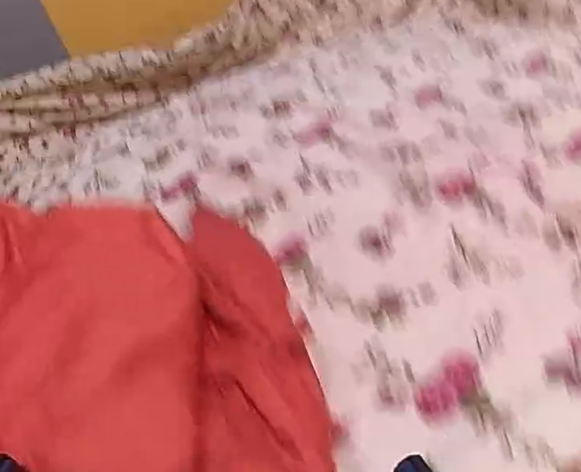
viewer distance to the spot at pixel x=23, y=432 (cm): 11
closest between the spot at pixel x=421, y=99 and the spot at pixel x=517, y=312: spot at pixel x=517, y=312
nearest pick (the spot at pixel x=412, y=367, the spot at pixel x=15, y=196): spot at pixel x=412, y=367
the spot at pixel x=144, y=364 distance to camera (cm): 13
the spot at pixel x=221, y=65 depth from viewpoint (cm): 86
